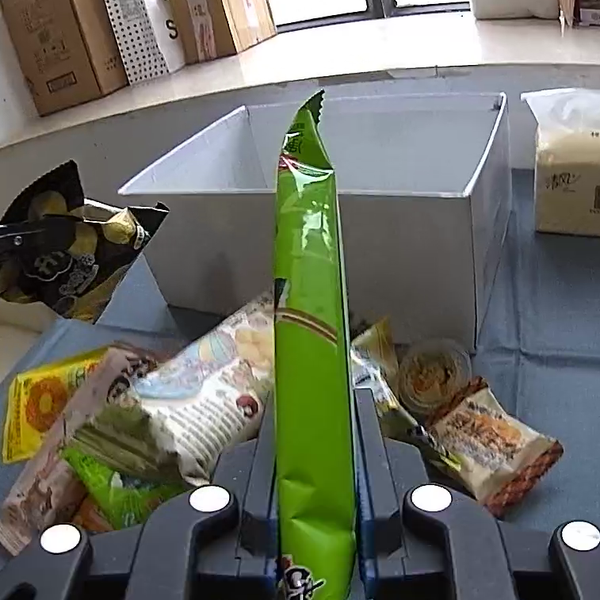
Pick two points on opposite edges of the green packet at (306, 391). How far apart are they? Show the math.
True size ≈ 1.3 cm
Edge pixels: (275, 394), (350, 389)
Size in pixels = sqrt((350 - 275)^2 + (394 - 389)^2) = 75 px
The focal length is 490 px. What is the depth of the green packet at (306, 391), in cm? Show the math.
Depth = focal length * true size / size in pixels = 490 * 1.3 / 75 = 8.5 cm
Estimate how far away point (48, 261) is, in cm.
25.9
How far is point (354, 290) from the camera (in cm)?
32.9
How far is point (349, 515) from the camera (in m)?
0.075
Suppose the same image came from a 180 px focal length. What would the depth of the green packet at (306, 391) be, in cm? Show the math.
Depth = focal length * true size / size in pixels = 180 * 1.3 / 75 = 3.1 cm
